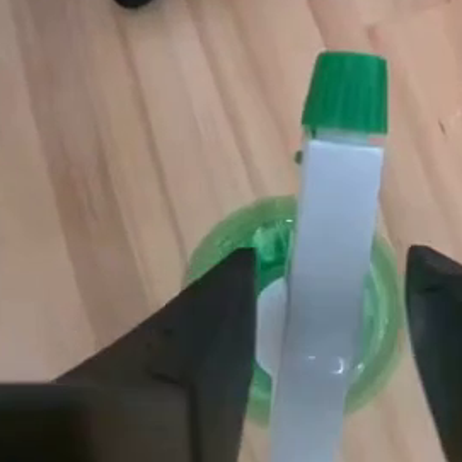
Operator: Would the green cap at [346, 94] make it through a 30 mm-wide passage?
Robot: yep
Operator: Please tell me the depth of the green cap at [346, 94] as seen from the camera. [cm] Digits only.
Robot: 9.6
